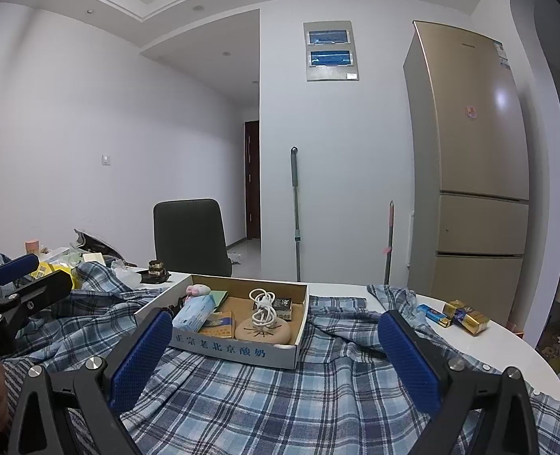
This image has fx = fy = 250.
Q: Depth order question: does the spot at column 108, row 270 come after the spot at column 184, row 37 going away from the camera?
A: No
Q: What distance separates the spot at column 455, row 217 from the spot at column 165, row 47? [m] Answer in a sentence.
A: The segment joining the spot at column 455, row 217 and the spot at column 165, row 47 has a length of 2.63 m.
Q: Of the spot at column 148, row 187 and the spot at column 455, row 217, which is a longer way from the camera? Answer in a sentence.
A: For the spot at column 148, row 187 versus the spot at column 455, row 217, the deeper object is the spot at column 148, row 187.
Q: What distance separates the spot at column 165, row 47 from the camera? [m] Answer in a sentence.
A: The spot at column 165, row 47 is at a depth of 1.71 m.
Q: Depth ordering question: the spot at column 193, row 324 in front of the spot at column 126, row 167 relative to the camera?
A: Yes
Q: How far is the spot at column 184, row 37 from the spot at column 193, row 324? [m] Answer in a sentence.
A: Measured point to point, the spot at column 184, row 37 and the spot at column 193, row 324 are 2.41 m apart.
